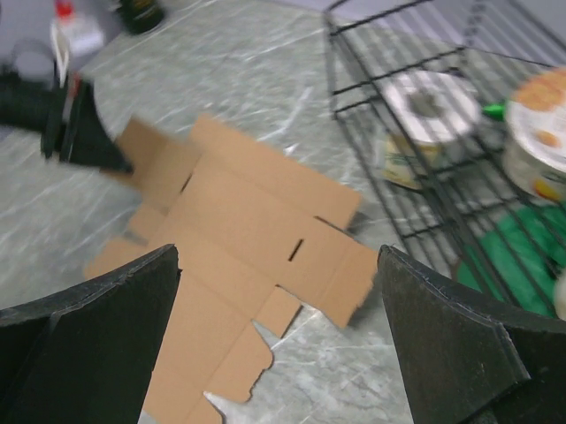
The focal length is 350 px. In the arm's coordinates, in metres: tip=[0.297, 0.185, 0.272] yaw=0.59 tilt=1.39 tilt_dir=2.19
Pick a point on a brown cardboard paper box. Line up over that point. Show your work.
Brown cardboard paper box: pixel (254, 221)
Going straight down, the gripper lands at: (331, 344)
Offset right in the picture ≈ -0.086 m
Offset up in the picture ≈ 0.143 m
Picture right, in the arm's axes = (cos(yaw), sin(yaw)) = (cos(0.59), sin(0.59)) = (0.831, 0.556)
Picture up, in the arm's axes = (-sin(yaw), cos(yaw)) = (-0.556, 0.831)
Move = offset right · picture right + offset up · picture up = -0.086 · (0.831, 0.556) + 0.143 · (-0.556, 0.831) = (-0.151, 0.071) m
Goal = tip + move = (0.297, 0.185) + (-0.151, 0.071) = (0.146, 0.256) m
Length of the move = √((-0.151)² + 0.071²) = 0.167 m
Already lined up (within 0.02 m)? 0.167 ≥ 0.02, so no
